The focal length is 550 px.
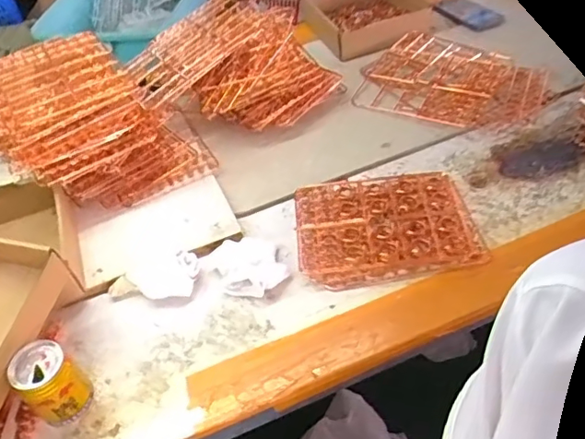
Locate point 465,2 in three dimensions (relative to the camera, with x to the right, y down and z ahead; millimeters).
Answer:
(351, -440, 1119)

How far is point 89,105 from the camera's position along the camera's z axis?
75.7 centimetres

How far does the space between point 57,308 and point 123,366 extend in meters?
0.134

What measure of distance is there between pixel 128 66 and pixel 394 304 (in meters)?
0.626

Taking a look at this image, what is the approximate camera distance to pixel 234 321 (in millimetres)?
710

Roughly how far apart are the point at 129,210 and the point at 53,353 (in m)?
0.278

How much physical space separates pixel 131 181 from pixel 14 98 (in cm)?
19.6

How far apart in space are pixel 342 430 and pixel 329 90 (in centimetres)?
68.1

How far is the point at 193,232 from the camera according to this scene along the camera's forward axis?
81.7 cm

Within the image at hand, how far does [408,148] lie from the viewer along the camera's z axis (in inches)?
34.14

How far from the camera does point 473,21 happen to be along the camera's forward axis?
41.86 inches

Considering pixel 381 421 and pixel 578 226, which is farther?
pixel 381 421

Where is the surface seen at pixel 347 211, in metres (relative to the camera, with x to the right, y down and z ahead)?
(0.078, -0.011, 0.779)

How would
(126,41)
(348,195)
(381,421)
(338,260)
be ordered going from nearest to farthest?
(338,260) → (348,195) → (381,421) → (126,41)

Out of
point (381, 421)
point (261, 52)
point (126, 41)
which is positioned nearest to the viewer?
point (261, 52)

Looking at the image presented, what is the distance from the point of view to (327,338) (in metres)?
0.671

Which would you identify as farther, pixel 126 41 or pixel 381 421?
pixel 126 41

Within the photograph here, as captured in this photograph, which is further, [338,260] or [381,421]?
[381,421]

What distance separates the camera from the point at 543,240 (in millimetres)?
732

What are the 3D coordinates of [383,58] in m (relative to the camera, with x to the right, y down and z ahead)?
(0.167, -0.295, 1.011)

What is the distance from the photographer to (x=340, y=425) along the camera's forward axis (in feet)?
3.735

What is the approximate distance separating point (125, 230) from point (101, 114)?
0.174 m

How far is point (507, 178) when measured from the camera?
80.7cm
